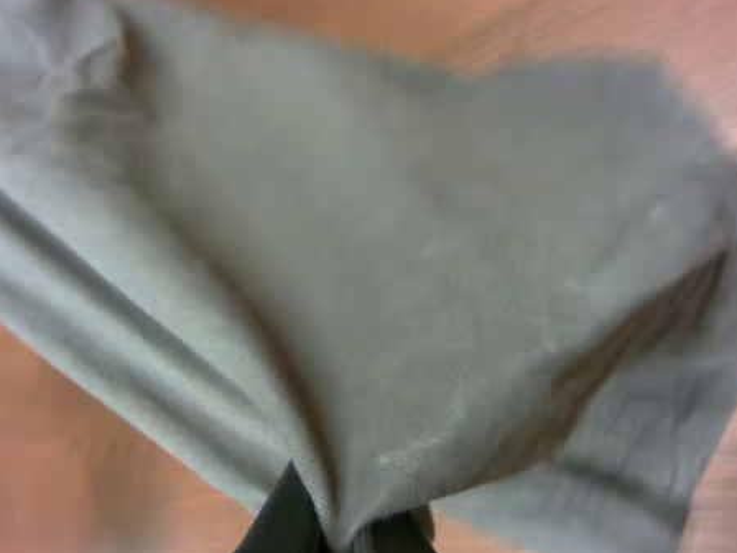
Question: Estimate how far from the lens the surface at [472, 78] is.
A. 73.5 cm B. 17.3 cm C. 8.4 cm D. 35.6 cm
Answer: D. 35.6 cm

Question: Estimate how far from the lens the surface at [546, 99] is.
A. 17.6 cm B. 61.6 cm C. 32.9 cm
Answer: C. 32.9 cm

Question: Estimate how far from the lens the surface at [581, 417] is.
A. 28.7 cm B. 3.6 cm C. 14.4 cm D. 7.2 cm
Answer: A. 28.7 cm

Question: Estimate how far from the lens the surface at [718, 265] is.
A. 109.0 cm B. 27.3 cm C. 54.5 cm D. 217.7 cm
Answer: B. 27.3 cm

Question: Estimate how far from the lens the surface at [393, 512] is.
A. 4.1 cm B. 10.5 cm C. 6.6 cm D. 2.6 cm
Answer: C. 6.6 cm

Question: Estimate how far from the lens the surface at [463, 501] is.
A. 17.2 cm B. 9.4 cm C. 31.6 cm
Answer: C. 31.6 cm

